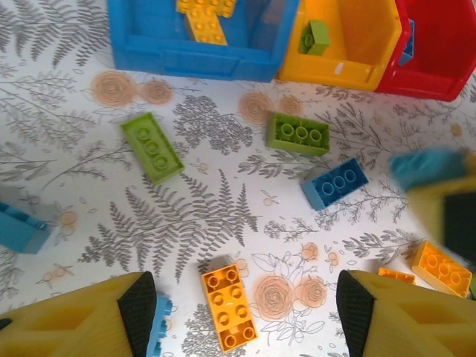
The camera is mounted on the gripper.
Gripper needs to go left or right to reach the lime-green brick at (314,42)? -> right
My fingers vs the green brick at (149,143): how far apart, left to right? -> 3.4 inches to the left
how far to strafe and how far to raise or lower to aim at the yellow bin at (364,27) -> 5.7 inches to the right, 3.3 inches up
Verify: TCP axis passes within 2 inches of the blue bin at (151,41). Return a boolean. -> false
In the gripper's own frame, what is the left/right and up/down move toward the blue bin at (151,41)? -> 3.1 inches to the left, 2.8 inches up
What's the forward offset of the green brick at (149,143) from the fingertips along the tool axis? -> about 7.3 inches
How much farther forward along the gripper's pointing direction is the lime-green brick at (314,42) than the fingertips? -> about 11.4 inches
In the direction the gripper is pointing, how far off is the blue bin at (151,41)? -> about 7.8 inches
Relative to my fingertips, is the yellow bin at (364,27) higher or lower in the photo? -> higher
